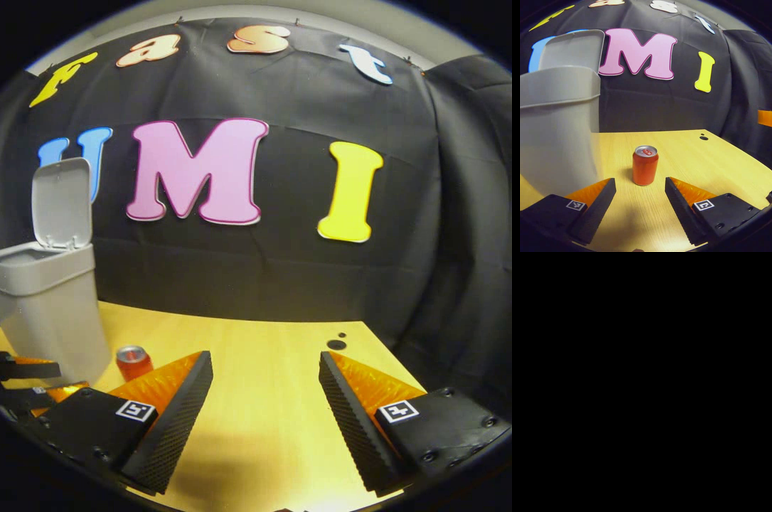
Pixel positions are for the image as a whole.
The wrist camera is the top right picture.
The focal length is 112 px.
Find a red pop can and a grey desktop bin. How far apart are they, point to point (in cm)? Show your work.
Red pop can: at (645, 165), depth ≈ 24.7 cm
Grey desktop bin: at (546, 129), depth ≈ 9.5 cm
Gap in the image plane ≈ 15.4 cm
Depth gap = 24.7 − 9.5 = 15.2 cm
Straight-line distance = √(gap in the image plane² + depth gap²) = √(15.4² + 15.2²) = 21.6 cm
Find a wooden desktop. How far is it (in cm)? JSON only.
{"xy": [703, 164], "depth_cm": 37.2}
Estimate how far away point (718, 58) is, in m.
0.453
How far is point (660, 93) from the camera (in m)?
0.528
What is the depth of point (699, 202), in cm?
6.4
